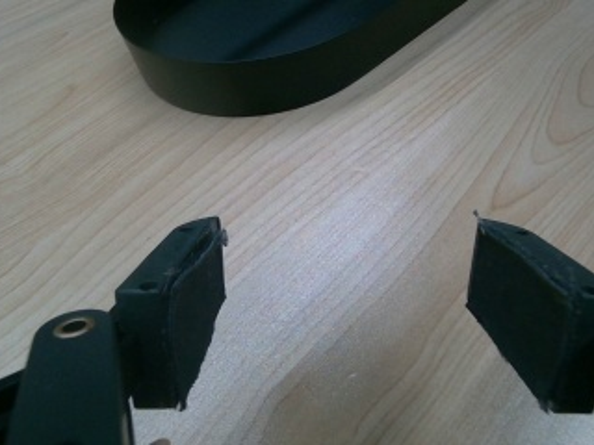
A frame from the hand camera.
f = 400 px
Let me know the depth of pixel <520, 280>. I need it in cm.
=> 7.9
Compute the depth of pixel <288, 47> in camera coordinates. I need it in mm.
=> 225
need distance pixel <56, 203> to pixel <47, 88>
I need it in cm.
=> 9.4
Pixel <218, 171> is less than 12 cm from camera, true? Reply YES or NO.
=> NO
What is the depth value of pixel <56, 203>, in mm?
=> 185
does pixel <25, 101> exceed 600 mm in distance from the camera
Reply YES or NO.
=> NO
